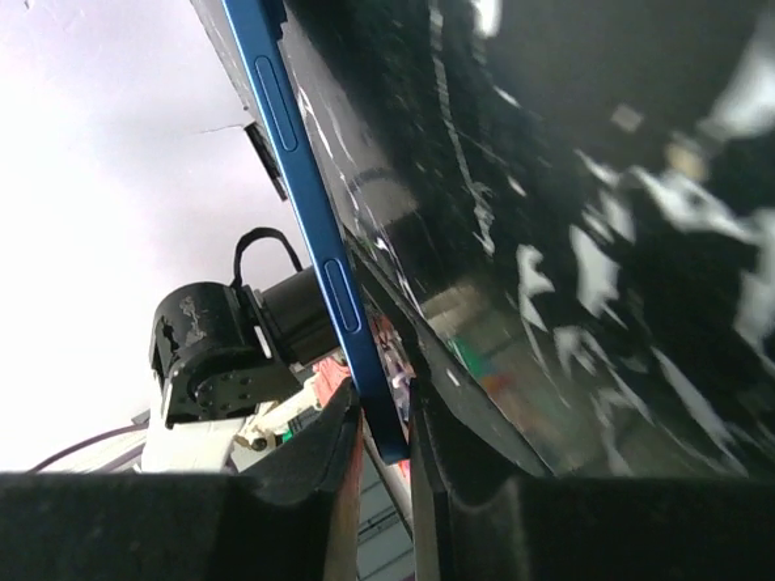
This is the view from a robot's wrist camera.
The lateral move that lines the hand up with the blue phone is 2.5cm to the left.
